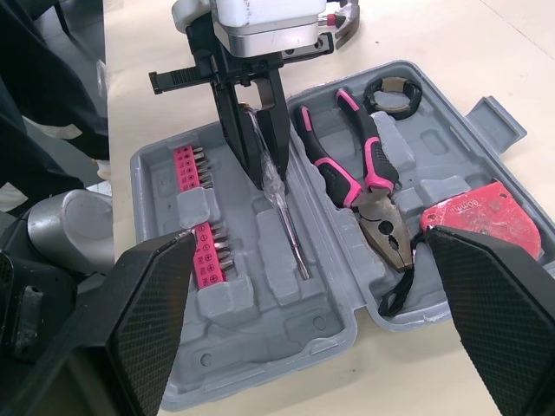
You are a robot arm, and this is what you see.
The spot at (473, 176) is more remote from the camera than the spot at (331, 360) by 36 mm.
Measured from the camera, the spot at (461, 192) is 220 mm away.
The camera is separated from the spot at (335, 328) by 197 mm.
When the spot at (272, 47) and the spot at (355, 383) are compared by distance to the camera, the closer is the spot at (272, 47).
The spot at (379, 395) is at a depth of 186 mm.
